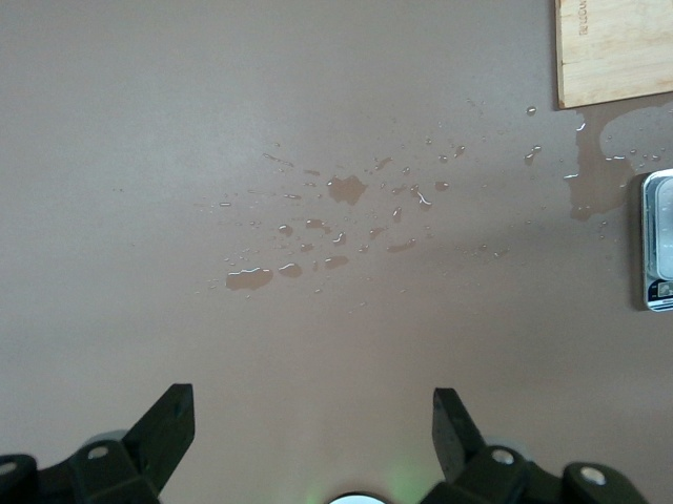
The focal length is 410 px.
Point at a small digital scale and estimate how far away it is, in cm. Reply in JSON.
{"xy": [657, 186], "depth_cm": 53.4}
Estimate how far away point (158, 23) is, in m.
0.536
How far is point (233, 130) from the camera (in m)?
0.566
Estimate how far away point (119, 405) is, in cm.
67.5
